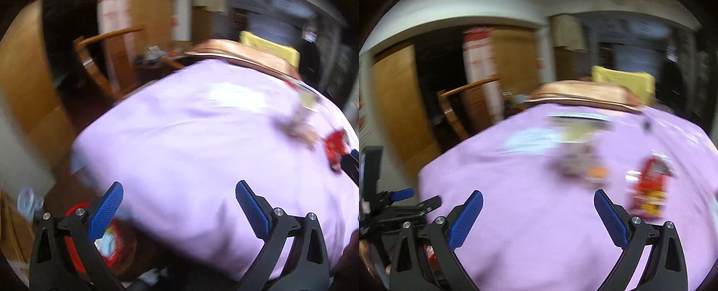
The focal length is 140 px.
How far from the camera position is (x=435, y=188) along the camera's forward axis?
25.5cm

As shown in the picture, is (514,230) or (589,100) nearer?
(514,230)

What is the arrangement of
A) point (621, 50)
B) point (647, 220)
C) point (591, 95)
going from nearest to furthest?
point (647, 220) → point (591, 95) → point (621, 50)

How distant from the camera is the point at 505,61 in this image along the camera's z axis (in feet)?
5.672

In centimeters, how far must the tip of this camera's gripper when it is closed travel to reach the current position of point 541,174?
15.6

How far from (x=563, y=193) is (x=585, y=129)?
12.0 cm

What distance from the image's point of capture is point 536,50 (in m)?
2.084

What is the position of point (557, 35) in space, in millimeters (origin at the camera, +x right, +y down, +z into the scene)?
(296, -1970, 1678)

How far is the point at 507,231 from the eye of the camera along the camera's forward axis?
0.184 m

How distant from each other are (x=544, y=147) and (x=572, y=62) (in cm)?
225.3

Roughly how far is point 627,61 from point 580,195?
205.34 inches

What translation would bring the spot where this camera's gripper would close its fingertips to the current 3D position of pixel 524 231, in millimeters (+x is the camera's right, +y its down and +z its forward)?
(-24, 83, 55)

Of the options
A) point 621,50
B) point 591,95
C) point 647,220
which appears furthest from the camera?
point 621,50

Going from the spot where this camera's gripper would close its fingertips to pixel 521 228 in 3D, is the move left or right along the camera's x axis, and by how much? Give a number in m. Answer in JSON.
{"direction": "left", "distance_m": 0.029}

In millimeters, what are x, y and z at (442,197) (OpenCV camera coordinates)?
(-210, 98, 233)

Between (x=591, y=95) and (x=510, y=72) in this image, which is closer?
(x=591, y=95)

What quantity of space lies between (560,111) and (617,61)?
489.1 centimetres

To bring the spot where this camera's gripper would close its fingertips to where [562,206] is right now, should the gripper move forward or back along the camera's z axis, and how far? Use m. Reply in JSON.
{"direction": "forward", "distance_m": 0.085}

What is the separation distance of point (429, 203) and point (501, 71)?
6.898 feet

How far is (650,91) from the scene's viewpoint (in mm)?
842

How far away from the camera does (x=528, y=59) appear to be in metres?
2.035

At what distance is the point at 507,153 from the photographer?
0.362m

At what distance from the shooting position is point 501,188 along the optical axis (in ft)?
0.859

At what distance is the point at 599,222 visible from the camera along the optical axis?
0.179 m

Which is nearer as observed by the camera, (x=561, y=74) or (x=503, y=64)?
(x=503, y=64)

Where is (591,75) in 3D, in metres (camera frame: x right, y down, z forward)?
(1.161, -1.740, 2.617)

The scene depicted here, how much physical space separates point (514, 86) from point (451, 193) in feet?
7.095
